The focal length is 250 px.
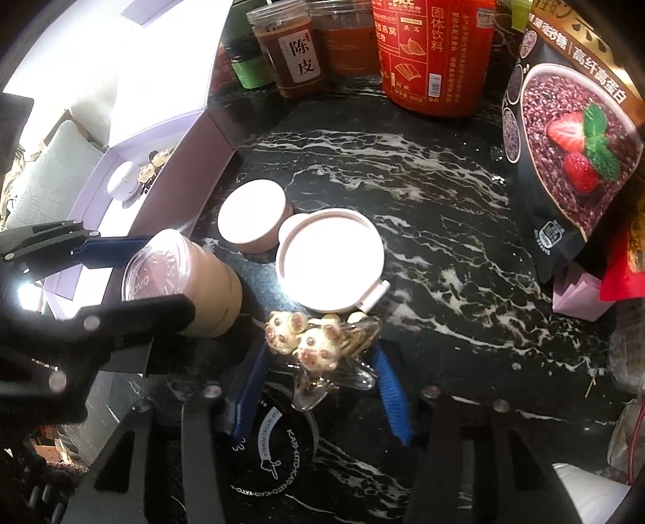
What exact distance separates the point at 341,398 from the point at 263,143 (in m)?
0.22

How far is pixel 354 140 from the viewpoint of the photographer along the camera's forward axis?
0.595 feet

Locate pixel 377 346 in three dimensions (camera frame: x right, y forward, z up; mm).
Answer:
(25, 106, -30)

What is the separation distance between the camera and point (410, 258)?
14.2cm

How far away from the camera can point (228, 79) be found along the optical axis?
0.25 metres

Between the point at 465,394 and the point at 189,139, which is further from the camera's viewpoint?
the point at 189,139

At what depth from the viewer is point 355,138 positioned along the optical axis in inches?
7.18

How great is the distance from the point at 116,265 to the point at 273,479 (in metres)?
0.15

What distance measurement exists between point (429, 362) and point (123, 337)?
0.481 feet

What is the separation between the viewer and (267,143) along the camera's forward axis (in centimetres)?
20.4

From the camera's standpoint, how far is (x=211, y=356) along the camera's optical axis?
151mm

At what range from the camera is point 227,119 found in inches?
9.43

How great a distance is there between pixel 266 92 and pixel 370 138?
0.18 metres

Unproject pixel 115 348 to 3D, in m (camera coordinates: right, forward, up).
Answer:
(-0.081, 0.070, -0.027)

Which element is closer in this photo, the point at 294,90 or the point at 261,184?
the point at 261,184

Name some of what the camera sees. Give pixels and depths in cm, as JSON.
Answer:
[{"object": "black powder jar", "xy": [278, 456], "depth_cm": 9.4}, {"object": "white round compact", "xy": [331, 258], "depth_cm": 13.2}]

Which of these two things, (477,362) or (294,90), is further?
(294,90)

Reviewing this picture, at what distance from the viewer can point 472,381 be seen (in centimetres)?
11.2
